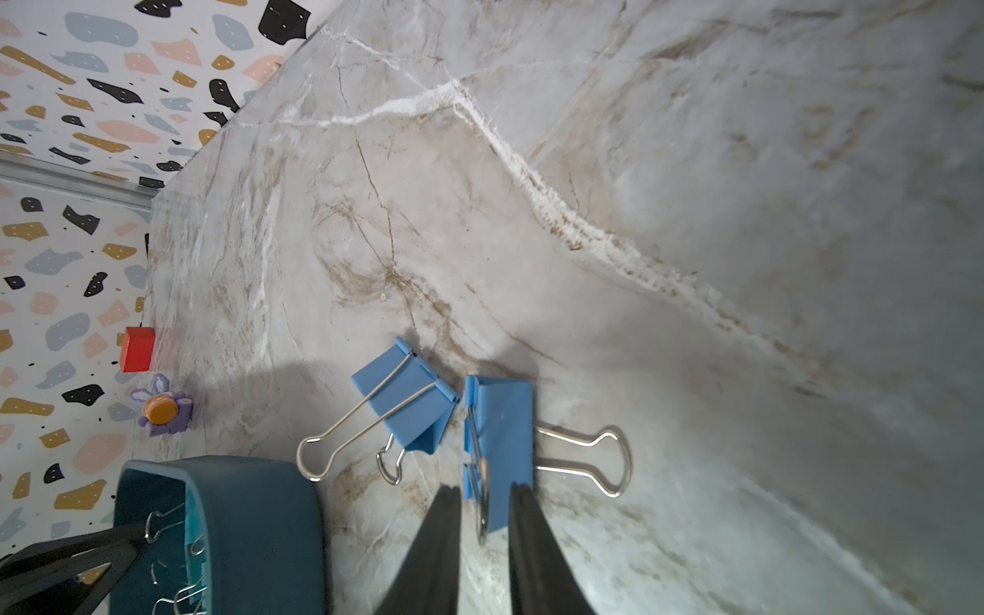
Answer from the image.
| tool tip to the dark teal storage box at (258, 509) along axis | 2.4 in |
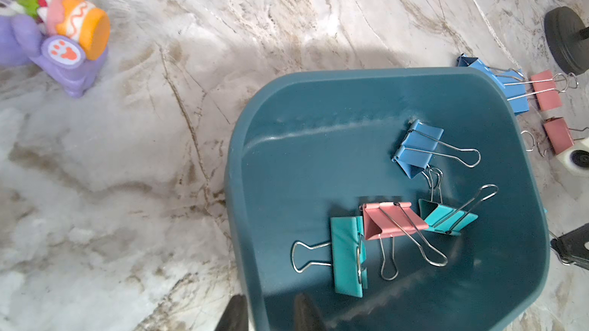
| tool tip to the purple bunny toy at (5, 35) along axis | 2.4 in |
